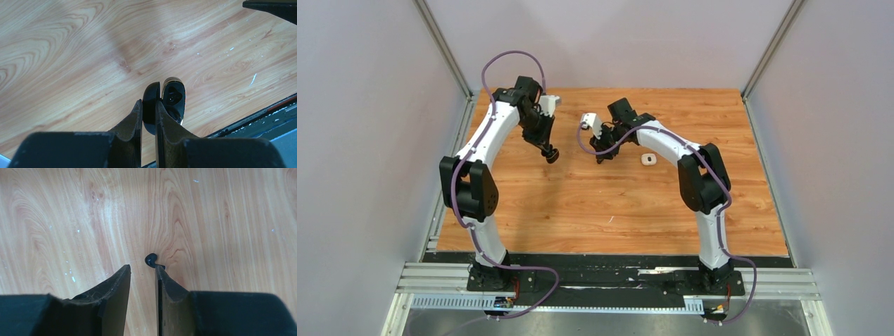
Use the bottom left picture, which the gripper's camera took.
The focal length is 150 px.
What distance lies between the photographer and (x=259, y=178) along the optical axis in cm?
19.8

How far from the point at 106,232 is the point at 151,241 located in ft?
0.21

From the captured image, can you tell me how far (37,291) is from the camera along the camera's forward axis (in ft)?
0.72

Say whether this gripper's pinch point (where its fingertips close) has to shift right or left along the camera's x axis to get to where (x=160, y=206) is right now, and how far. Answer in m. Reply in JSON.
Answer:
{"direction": "right", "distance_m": 0.025}

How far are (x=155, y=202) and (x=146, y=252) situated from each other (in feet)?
0.23

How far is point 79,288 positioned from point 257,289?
25.8cm

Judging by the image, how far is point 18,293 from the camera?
22.1 centimetres

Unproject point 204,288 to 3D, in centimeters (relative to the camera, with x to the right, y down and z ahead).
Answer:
(8.2, 5.4, 21.6)

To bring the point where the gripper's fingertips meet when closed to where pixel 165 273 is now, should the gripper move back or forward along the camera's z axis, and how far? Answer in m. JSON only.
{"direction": "back", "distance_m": 0.033}

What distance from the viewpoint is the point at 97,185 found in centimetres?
20.3

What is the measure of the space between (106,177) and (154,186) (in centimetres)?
6.6

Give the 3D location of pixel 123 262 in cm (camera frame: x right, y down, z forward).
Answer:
(-3.3, 1.6, 21.4)

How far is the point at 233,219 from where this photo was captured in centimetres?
20.5

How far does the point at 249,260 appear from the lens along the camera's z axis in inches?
8.28

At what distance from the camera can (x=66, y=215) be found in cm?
20.8

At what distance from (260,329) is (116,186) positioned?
0.21m

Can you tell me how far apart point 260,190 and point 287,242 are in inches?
3.23

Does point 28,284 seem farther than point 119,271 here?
Yes

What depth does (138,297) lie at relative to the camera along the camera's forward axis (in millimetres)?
219

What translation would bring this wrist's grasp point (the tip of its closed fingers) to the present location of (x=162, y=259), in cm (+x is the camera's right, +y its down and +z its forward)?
(2.7, -0.7, 6.3)

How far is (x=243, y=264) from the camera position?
0.21 m

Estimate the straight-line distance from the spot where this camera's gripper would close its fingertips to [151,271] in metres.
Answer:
0.07

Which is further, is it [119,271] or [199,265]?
[199,265]

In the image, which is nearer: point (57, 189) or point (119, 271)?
point (119, 271)

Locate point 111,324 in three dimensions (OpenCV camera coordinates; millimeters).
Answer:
(-19, 39, 78)
